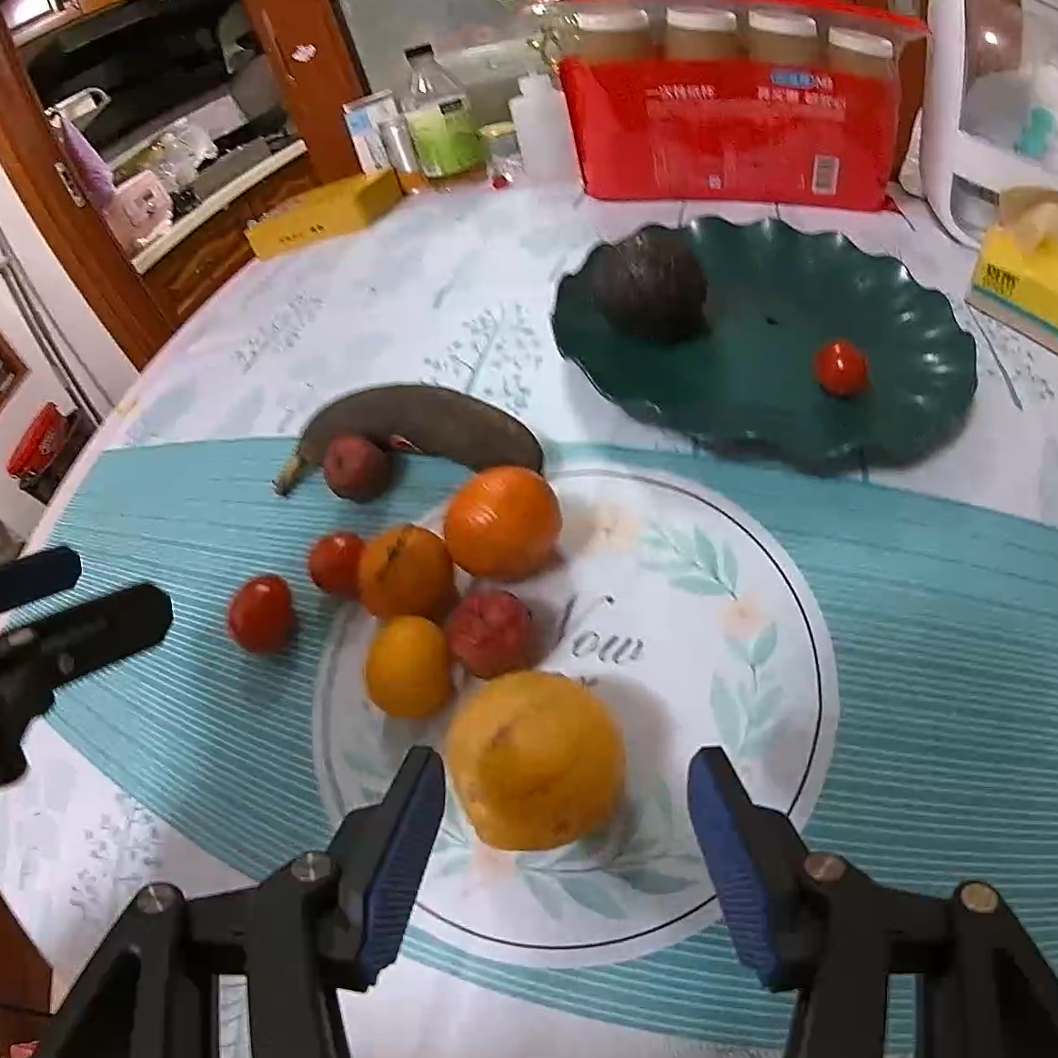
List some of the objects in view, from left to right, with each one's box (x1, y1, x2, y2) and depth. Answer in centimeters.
red tomato: [227, 574, 296, 653]; 21.0 cm
yellow cardboard box: [247, 168, 402, 259]; 44.9 cm
brown banana: [274, 383, 544, 496]; 23.4 cm
red tomato: [307, 532, 365, 598]; 21.9 cm
orange fruit: [358, 525, 457, 619]; 19.5 cm
orange fruit: [364, 616, 453, 719]; 18.5 cm
orange fruit: [444, 466, 562, 579]; 19.3 cm
orange fruit: [444, 671, 626, 851]; 13.7 cm
dark green scalloped plate: [552, 217, 977, 470]; 28.4 cm
black avocado: [592, 227, 708, 344]; 23.8 cm
red tomato: [814, 340, 869, 398]; 22.2 cm

